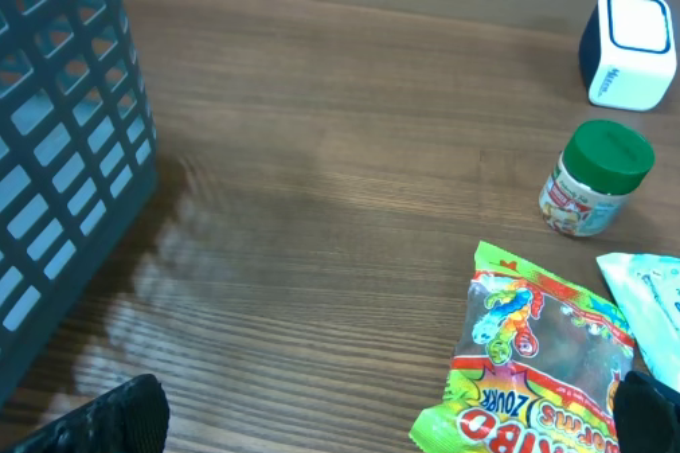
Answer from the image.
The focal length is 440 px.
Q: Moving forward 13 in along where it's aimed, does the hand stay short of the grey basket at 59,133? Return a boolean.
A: false
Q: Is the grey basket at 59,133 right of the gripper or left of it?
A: Left for the grey basket at 59,133.
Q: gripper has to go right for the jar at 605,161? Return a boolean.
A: true
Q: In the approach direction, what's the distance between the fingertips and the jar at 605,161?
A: 10.2 in ahead.
